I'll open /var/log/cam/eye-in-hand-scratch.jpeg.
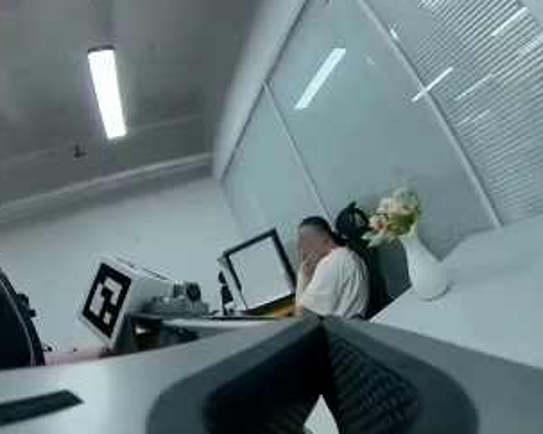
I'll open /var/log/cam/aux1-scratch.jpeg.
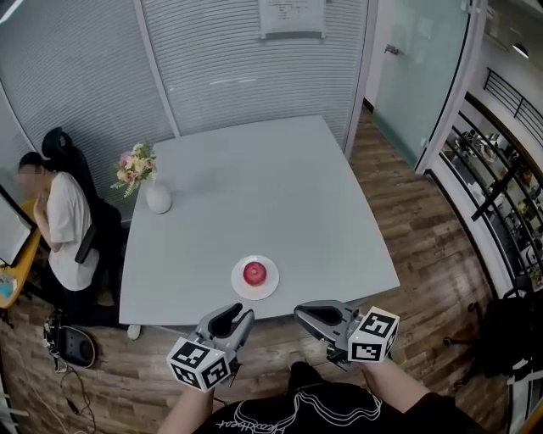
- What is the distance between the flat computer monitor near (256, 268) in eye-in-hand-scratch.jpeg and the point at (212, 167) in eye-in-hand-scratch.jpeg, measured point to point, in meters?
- about 2.81 m
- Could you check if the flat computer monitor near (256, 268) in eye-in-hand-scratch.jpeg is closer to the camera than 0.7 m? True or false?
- false
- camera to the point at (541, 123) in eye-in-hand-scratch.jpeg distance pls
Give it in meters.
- about 0.61 m
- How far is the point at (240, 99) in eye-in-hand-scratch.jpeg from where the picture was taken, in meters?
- about 2.61 m
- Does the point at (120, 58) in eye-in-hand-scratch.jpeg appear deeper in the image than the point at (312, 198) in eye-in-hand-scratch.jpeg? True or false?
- true
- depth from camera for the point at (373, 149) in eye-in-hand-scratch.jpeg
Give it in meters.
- about 1.37 m
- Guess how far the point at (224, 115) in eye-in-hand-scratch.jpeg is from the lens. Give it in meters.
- about 3.13 m
